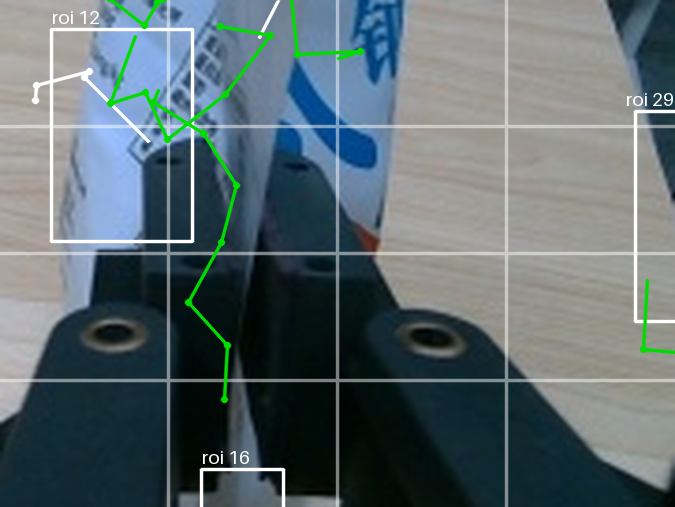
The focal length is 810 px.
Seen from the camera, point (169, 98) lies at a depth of 12.1 cm.
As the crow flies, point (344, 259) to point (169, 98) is 5.1 cm.
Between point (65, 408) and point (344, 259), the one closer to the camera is point (65, 408).
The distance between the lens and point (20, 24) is 30.0 cm.
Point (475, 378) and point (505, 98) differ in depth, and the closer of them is point (475, 378).
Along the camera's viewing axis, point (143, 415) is 6.2 cm out.
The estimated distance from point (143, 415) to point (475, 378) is 2.7 cm.
